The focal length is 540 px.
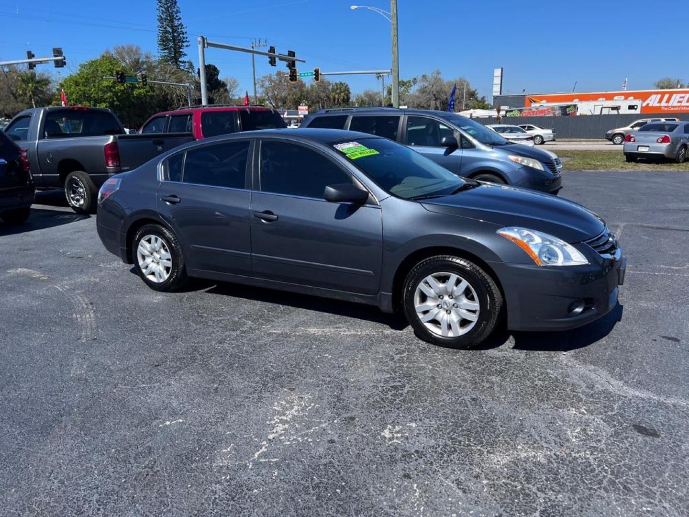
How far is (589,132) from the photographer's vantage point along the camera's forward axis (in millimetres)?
48656

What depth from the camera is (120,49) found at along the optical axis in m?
66.4

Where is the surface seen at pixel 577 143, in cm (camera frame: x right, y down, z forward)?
(1631, -803, 3791)

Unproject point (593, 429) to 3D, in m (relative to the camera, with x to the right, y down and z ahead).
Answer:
(1.39, 0.96, 3.02)

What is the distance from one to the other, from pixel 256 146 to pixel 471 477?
3353mm

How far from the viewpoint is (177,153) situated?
5.37 metres

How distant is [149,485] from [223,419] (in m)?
0.63

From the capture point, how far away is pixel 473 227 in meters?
3.85

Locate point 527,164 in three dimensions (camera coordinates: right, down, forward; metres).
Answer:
(2.98, -1.53, 8.80)

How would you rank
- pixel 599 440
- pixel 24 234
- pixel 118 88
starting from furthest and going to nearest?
1. pixel 118 88
2. pixel 24 234
3. pixel 599 440

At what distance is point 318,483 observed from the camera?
2635 mm

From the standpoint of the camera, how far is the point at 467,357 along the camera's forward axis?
392 centimetres

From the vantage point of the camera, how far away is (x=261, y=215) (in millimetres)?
4629

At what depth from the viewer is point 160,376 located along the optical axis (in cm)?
374

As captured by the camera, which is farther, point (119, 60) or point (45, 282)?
point (119, 60)

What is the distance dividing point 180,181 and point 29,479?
3156 mm

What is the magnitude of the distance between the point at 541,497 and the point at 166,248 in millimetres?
4076

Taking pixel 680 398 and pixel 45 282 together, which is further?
pixel 45 282

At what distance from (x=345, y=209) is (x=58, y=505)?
2.70 m

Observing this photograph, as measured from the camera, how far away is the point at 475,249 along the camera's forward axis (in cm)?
379

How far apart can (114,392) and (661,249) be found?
6492 millimetres

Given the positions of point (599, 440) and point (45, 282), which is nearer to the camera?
point (599, 440)

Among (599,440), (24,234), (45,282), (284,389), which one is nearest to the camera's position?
(599,440)
